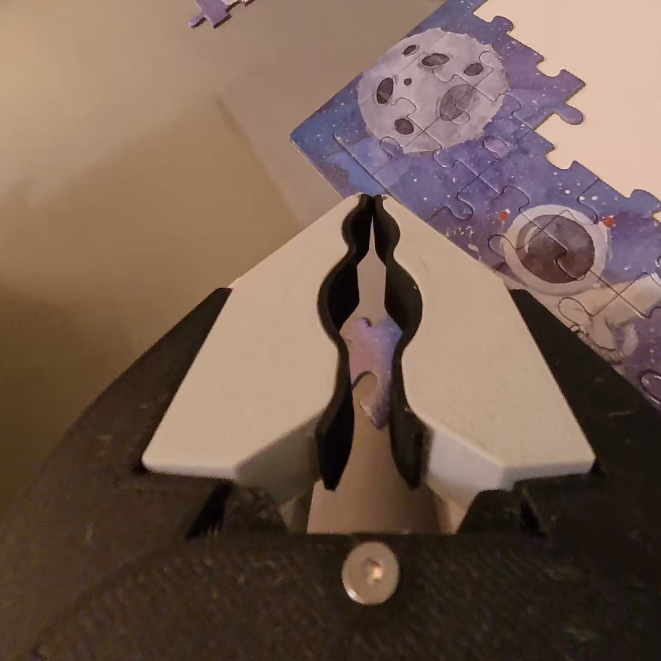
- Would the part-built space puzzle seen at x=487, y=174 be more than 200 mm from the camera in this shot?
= no
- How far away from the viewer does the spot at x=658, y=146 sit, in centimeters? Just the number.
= 14.3
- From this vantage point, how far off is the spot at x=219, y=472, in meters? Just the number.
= 0.070
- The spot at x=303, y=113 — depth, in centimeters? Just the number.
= 20.0
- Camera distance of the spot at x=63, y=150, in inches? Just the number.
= 9.8
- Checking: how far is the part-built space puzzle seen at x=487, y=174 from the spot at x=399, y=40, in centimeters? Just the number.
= 8.2
